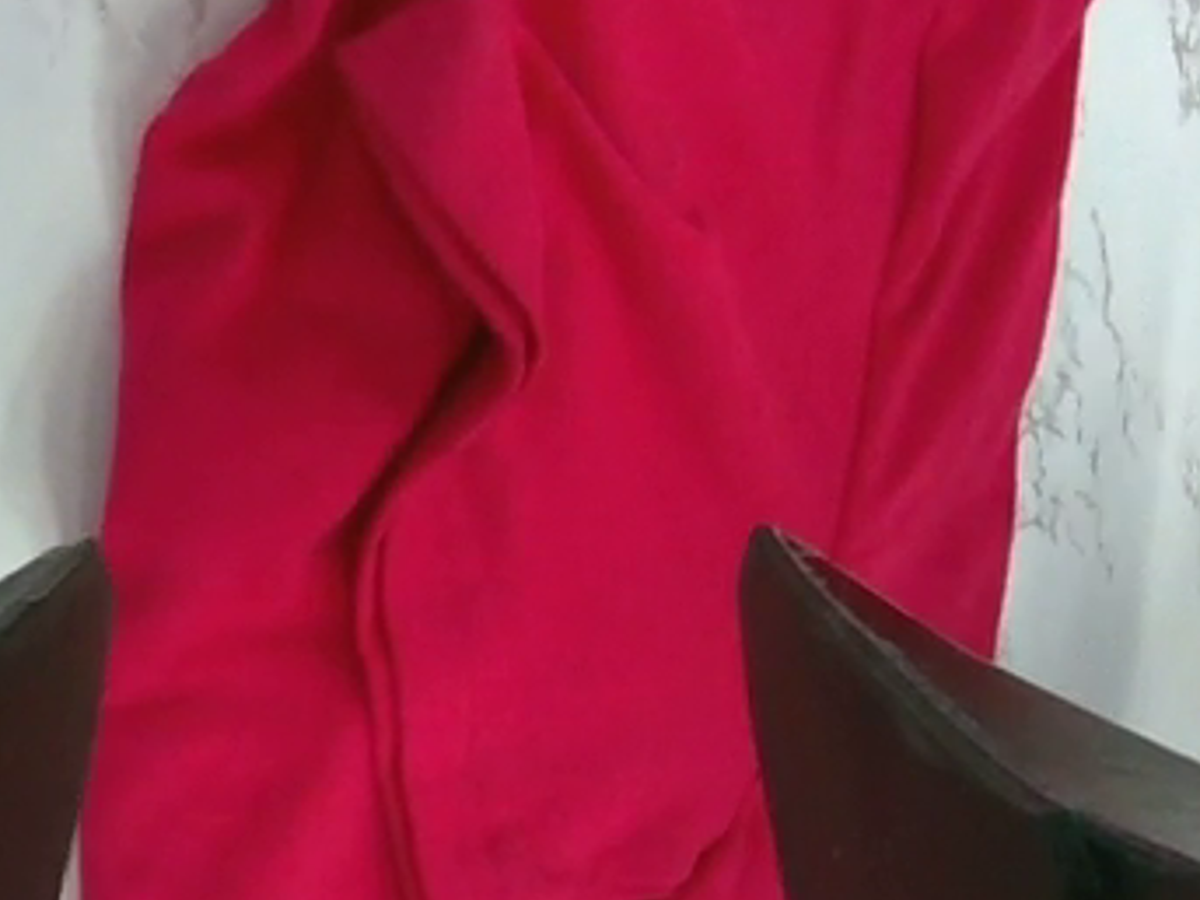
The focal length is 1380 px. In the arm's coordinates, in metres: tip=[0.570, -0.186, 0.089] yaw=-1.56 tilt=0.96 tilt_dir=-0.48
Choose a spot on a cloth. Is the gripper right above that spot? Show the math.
Cloth: at (596, 232)
Spot straight below the gripper: (181, 496)
Gap right in the image ≈ 0.073 m
Gap up in the image ≈ 0.040 m
Image right, in the arm's axes = (cos(yaw), sin(yaw)) = (cos(-1.56), sin(-1.56)) = (0.011, -1.000)
Image up, in the arm's axes = (-sin(yaw), cos(yaw)) = (1.000, 0.011)
Move = gap right * image right + gap up * image up = 0.073 * (0.011, -1.000) + 0.040 * (1.000, 0.011) = (0.041, -0.073) m
New position = tip + move = (0.570, -0.186) + (0.041, -0.073) = (0.611, -0.259) m
Length of the move = sqrt(0.041^2 + (-0.073)^2) = 0.084 m
Lined up (within 0.02 m)? 0.084 >= 0.02, so no
